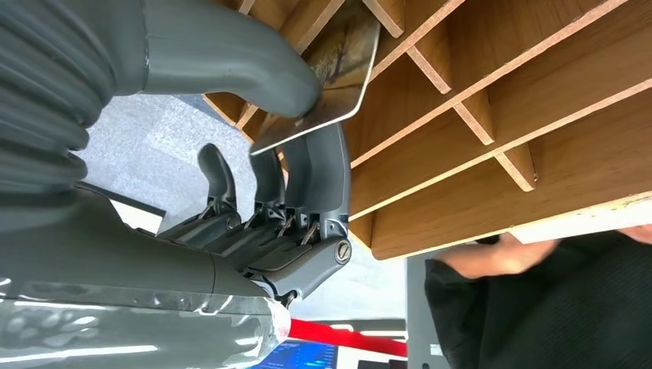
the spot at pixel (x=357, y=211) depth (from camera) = 17.3 centimetres
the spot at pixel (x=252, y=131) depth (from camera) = 17.0 centimetres
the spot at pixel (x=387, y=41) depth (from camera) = 11.1 centimetres
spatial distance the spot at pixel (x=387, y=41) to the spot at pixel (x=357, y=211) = 8.7 centimetres
